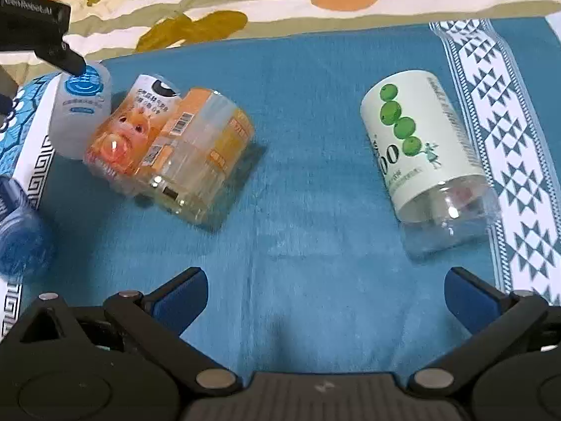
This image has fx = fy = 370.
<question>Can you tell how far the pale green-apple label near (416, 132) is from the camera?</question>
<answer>Close to 0.214 metres.</answer>
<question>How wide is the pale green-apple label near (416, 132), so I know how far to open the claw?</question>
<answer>Probably around 0.059 metres.</answer>
